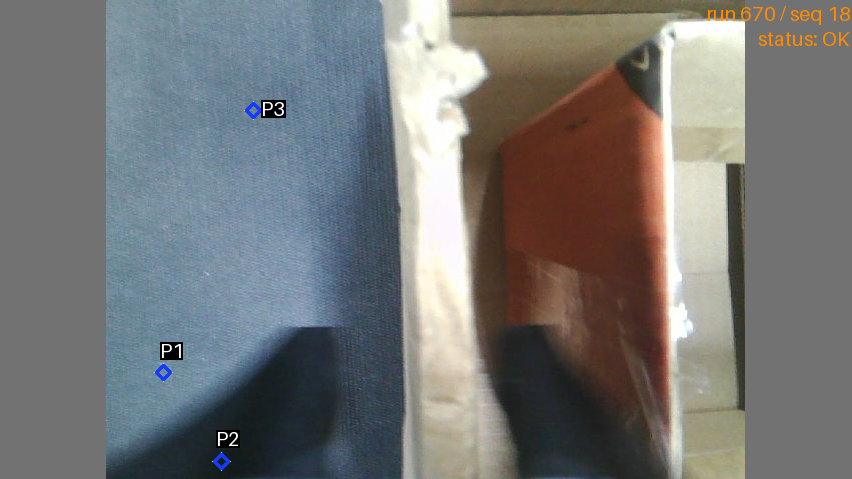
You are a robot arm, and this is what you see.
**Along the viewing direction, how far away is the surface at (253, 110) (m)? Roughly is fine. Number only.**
0.25

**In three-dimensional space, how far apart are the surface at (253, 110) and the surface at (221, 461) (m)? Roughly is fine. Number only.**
0.20

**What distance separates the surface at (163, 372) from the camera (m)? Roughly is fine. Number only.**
0.24

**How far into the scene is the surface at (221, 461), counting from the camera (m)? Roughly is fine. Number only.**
0.07

